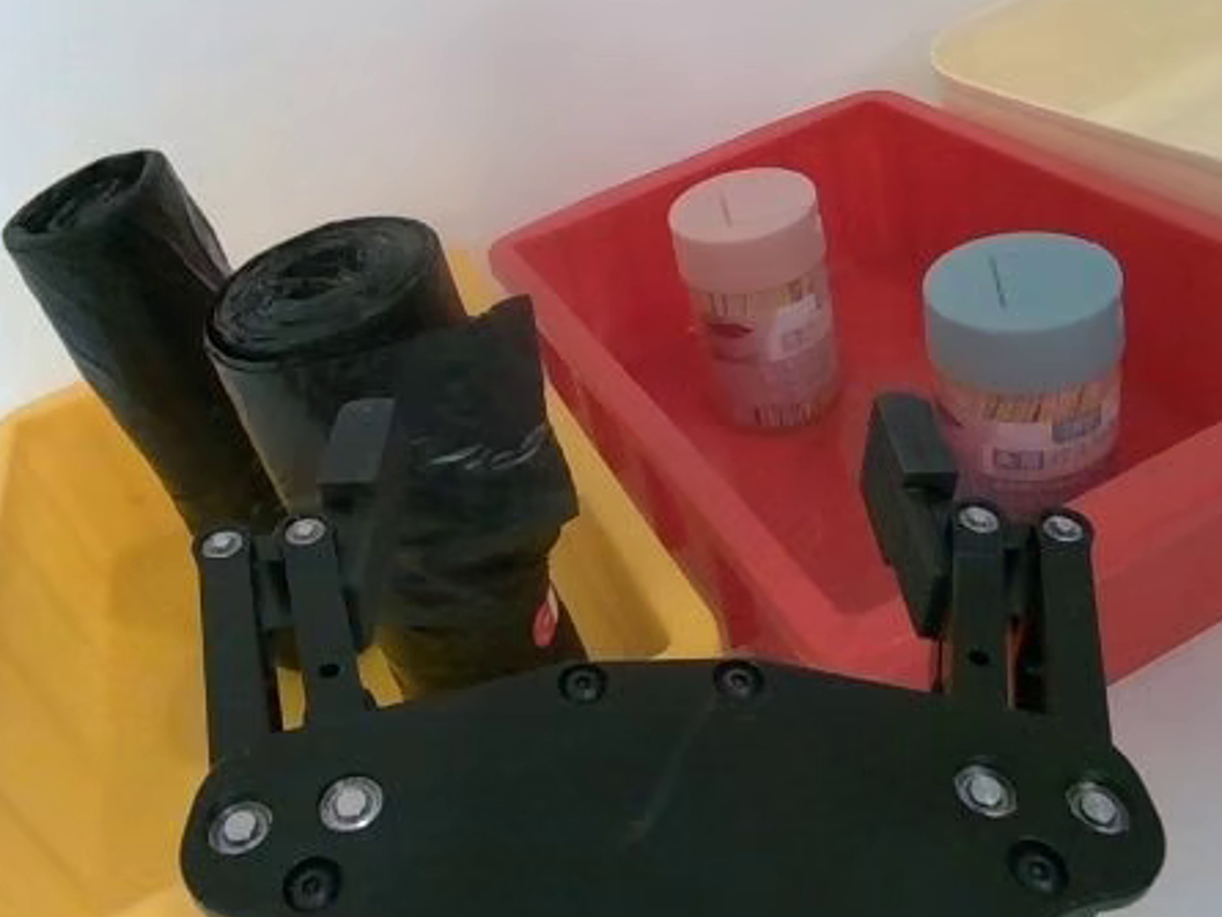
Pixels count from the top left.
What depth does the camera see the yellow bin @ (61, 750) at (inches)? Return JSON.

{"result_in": 12.6}

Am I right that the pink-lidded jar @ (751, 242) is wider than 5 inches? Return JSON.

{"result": false}

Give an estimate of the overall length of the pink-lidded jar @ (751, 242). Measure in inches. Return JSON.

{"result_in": 3.9}

